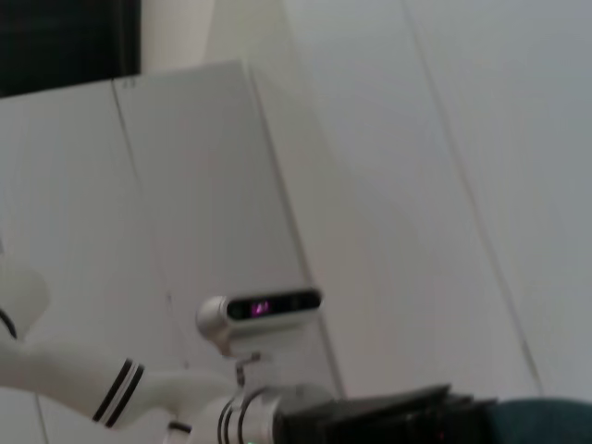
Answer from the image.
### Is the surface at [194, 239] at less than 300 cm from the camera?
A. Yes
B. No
A

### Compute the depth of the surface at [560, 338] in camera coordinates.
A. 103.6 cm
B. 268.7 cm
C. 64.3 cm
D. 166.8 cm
C

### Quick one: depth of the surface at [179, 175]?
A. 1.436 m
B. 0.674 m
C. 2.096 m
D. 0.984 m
A

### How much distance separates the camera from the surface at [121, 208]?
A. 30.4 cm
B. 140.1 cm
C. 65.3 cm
B

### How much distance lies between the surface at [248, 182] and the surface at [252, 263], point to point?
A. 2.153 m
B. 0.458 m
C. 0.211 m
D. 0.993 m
C

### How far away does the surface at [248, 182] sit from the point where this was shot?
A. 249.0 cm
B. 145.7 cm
B

